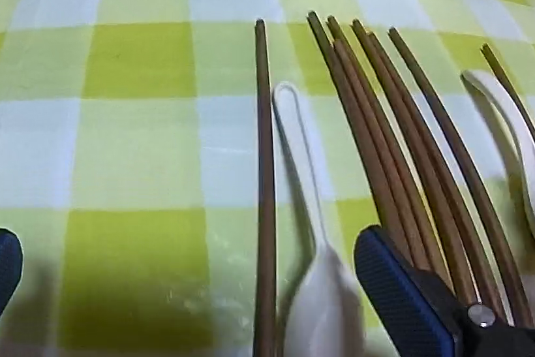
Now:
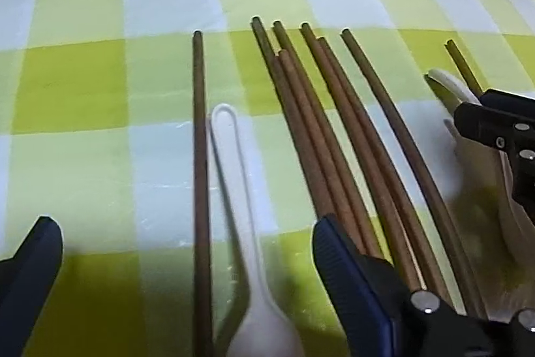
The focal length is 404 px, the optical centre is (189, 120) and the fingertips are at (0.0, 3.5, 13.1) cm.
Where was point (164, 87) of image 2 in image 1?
[229, 66]
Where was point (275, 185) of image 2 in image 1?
[333, 155]
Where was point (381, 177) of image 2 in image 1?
[426, 155]
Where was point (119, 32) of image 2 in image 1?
[185, 16]
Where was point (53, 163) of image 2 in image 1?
[123, 126]
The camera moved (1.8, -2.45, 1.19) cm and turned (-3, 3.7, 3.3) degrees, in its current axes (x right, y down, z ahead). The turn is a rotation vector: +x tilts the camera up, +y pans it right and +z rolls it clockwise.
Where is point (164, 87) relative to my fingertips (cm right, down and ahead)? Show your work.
Same point in image 1: (229, 66)
Lens distortion: small
With the camera's turn undone = (229, 66) rotated by (3, -3.7, -3.3) degrees = (199, 43)
Disparity in y = 43 − 87 = -44 px
Pixels from centre = 43 − 120 = -77 px
Depth = (focal length × move down − pixels from centre × move ahead) / disparity = (404 × (-2.45) − (-77) × 1.19) / (-44) = (-989.8 − (-91.63)) / (-44) = -898.17 / (-44) = 20.4 cm
Right of the camera = (x − centre x) × depth / focal length = (164 − 189) × 20.4 / 404 = -1.3 cm
Down from the camera = (y − centre y) × depth / focal length = (87 − 120) × 20.4 / 404 = -1.7 cm
Offset = (right, down, depth) − fingertips = (-1.3, -1.7, 20.4) − (0.0, 3.5, 13.1) = (-1.3, -5.2, 7.3) cm
If I closed now, would that point be between the fingertips? no
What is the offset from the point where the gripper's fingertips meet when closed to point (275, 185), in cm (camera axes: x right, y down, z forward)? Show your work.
Same point in image 1: (333, 155)
Lens distortion: small
With the camera's turn undone = (333, 155) rotated by (3, -3.7, -3.3) degrees = (305, 126)
Disparity in y = 126 − 185 = -59 px
Pixels from centre = 126 − 120 = 6 px
Depth = (focal length × move down − pixels from centre × move ahead) / disparity = (404 × (-2.45) − 6 × 1.19) / (-59) = (-989.8 − 7.14) / (-59) = -996.94 / (-59) = 16.9 cm
Right of the camera = (x − centre x) × depth / focal length = (275 − 189) × 16.9 / 404 = 3.6 cm
Down from the camera = (y − centre y) × depth / focal length = (185 − 120) × 16.9 / 404 = 2.7 cm
Offset = (right, down, depth) − fingertips = (3.6, 2.7, 16.9) − (0.0, 3.5, 13.1) = (3.6, -0.8, 3.8) cm
If I closed now, would that point be between the fingertips? no
